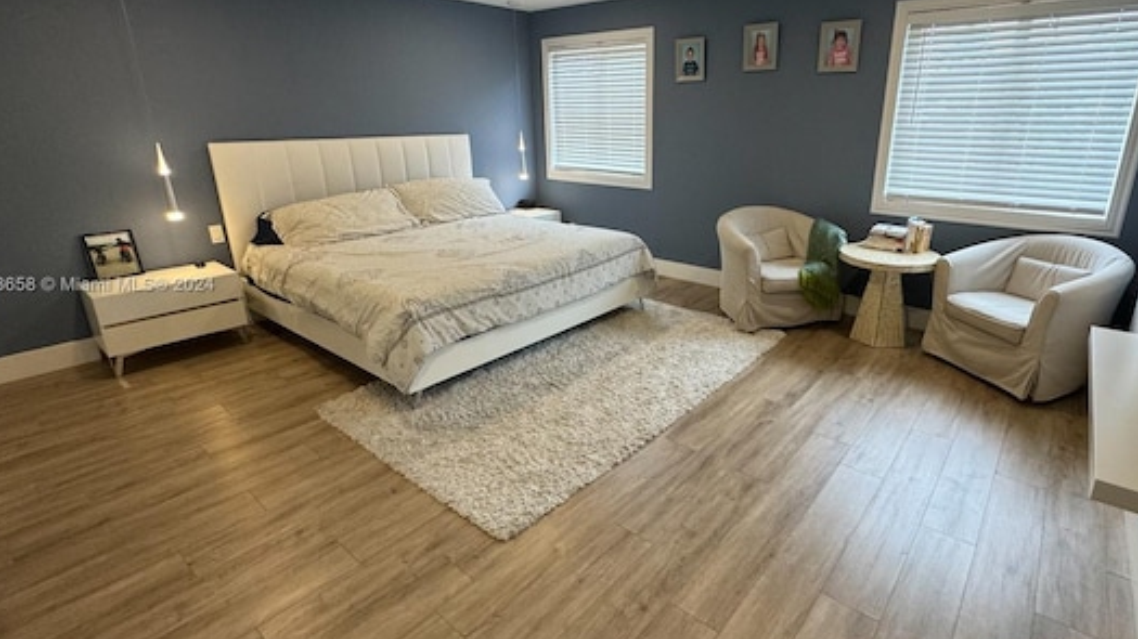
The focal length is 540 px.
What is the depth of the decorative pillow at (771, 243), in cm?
419.1
